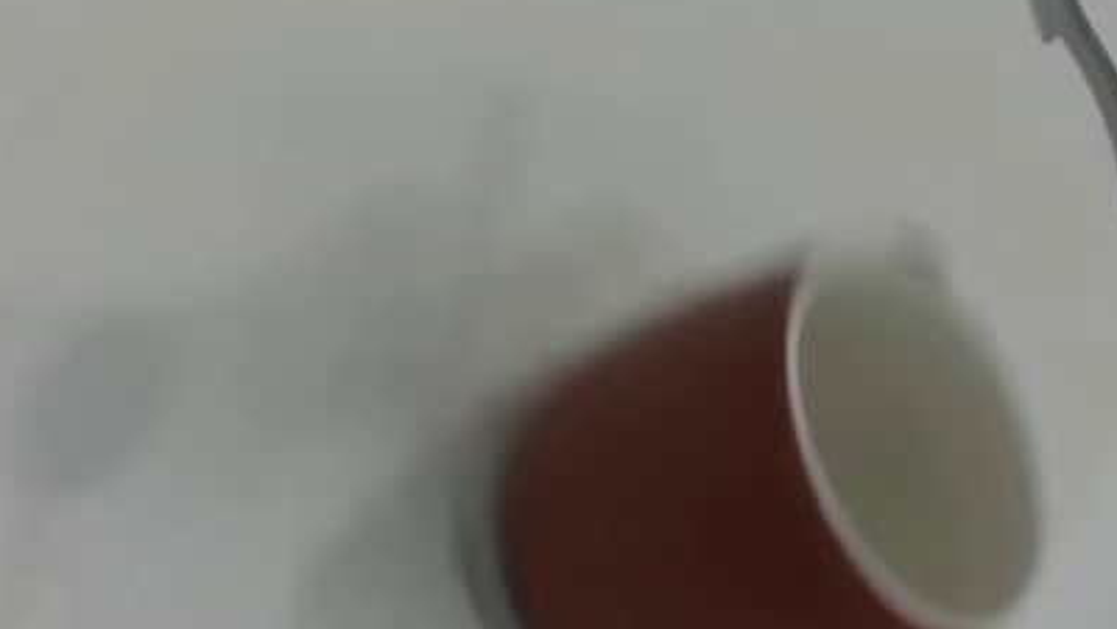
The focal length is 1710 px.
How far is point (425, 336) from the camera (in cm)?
37.9
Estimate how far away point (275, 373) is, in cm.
34.8
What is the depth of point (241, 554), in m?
0.330
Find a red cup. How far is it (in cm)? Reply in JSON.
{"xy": [766, 510], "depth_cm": 31.5}
